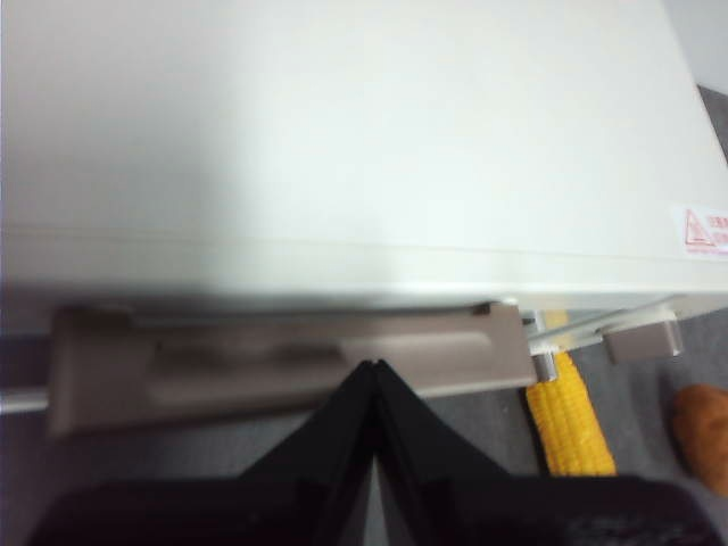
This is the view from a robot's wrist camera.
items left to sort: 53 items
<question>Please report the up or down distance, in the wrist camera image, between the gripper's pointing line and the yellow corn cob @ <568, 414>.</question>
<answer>Offset is 15.9 cm down.</answer>
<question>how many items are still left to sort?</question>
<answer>53 items</answer>
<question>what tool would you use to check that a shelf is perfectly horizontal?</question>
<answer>a spirit level</answer>
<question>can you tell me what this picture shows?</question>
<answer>a big white panel fills the top of the view, with a brownish-grey bar beneath it, a yellow corn cob and a brown rounded thing on a dark surface, and a dark gripper at the bottom.</answer>
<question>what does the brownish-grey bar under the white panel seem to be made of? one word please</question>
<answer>metal</answer>
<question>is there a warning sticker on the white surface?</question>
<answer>yes, there's a small sticker with a red triangle near the right edge.</answer>
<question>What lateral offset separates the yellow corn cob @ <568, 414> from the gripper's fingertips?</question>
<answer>Probably 14.2 cm right.</answer>
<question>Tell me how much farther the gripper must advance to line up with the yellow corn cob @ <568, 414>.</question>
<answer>21.5 cm more.</answer>
